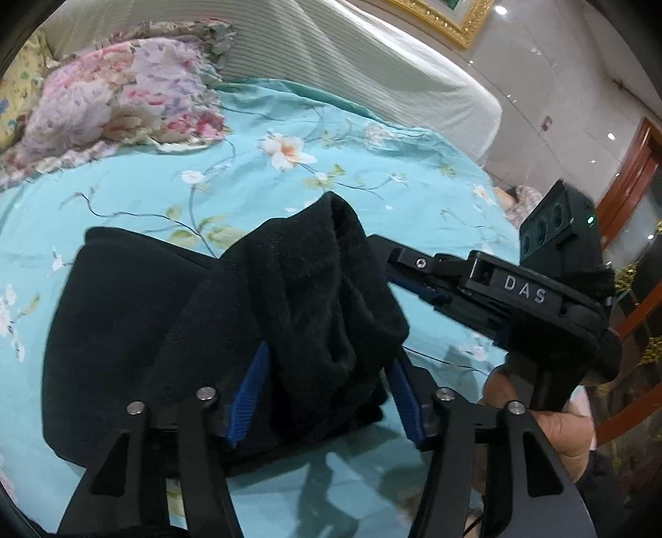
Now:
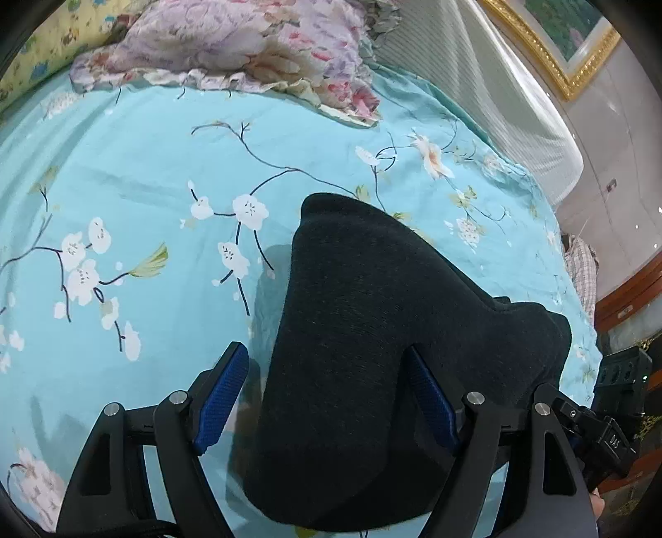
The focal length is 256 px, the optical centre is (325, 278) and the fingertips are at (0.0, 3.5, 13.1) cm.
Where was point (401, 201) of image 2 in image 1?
[221, 205]
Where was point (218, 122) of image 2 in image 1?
[76, 193]
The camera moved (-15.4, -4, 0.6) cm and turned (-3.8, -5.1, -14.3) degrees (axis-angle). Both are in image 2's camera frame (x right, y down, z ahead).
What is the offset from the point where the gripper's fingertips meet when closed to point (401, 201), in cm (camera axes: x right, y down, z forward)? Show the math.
In image 1: (221, 205)
Lens distortion: too large to triangulate
Depth by eye: about 26.3 cm
Right of the camera: about 8.4 cm
Down from the camera: about -8.4 cm
Offset = (right, down, depth) - fingertips = (8.4, -8.4, 26.3) - (0.0, 3.5, 13.1) = (8.4, -11.9, 13.2) cm
Between the fingers? no
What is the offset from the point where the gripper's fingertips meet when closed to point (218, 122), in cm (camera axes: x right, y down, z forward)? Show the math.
In image 1: (76, 193)
Lens distortion: too large to triangulate
Depth by eye: about 20.0 cm
Right of the camera: about -10.4 cm
Down from the camera: about -15.3 cm
Offset = (right, down, depth) - fingertips = (-10.4, -15.3, 20.0) - (0.0, 3.5, 13.1) = (-10.4, -18.8, 6.9) cm
Between the fingers? no
